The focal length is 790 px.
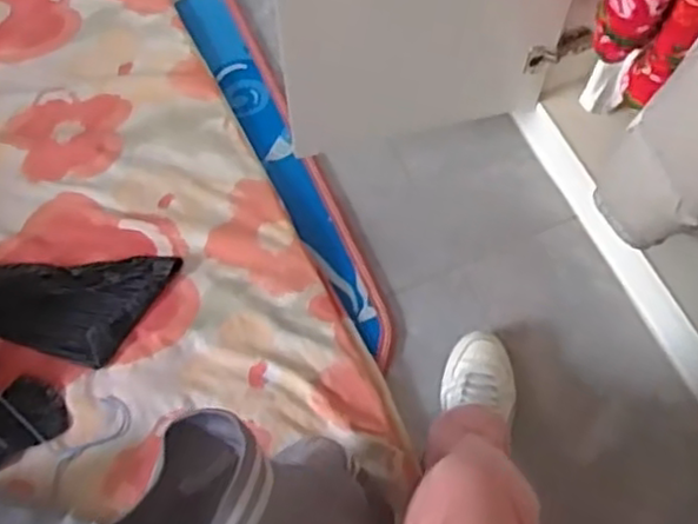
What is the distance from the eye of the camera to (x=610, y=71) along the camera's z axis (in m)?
1.16

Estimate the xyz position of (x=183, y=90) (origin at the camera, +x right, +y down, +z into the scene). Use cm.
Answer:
(-29.8, -31.1, 138.6)

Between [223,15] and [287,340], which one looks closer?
[287,340]

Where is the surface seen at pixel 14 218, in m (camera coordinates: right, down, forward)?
(-0.540, -0.074, 1.270)

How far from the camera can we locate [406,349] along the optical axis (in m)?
1.19

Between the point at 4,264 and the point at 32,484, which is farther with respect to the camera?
the point at 4,264

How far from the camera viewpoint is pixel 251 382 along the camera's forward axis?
3.714ft

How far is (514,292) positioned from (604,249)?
0.17 meters

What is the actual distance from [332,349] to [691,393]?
517mm

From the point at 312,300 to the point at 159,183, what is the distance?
0.33m

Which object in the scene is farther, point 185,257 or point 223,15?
point 223,15

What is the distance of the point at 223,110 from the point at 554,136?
57.6 centimetres

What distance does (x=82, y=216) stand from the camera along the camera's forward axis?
124.2cm

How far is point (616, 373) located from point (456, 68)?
1.689 feet

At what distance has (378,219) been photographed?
1318mm

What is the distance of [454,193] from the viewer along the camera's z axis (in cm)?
132.9

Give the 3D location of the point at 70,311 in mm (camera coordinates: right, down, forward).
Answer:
(-415, 69, 1186)

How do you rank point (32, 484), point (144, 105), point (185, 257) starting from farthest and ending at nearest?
point (144, 105) → point (185, 257) → point (32, 484)

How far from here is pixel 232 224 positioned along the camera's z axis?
1253 mm

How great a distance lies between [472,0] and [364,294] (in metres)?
0.47

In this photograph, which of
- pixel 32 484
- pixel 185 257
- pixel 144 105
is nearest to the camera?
pixel 32 484

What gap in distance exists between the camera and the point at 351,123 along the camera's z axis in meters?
1.19

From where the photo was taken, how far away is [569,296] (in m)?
1.24
